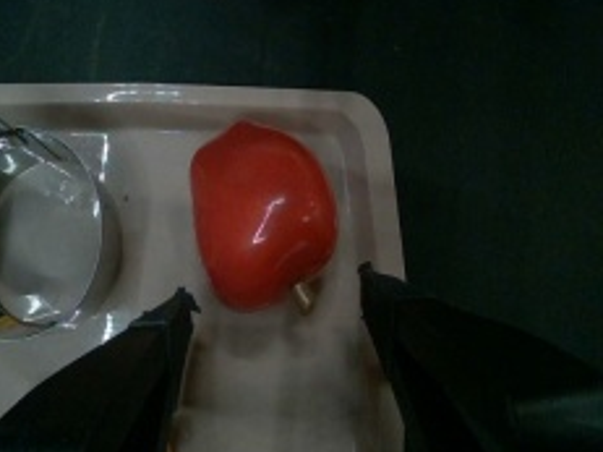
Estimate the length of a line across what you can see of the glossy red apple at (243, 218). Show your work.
Physical size: about 4.7 cm
Edges: (199, 241), (325, 178)
Size in the image = sqrt((325 - 199)^2 + (241 - 178)^2) = 141 px
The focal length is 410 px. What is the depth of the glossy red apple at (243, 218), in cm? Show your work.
Depth = focal length * physical size / size in the image = 410 * 4.7 / 141 = 13.7 cm
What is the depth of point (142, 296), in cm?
18.0
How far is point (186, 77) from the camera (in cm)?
19.0
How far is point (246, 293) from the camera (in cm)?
14.0
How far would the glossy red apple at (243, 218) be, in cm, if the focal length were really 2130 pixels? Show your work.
Depth = focal length * physical size / size in the image = 2130 * 4.7 / 141 = 71.0 cm
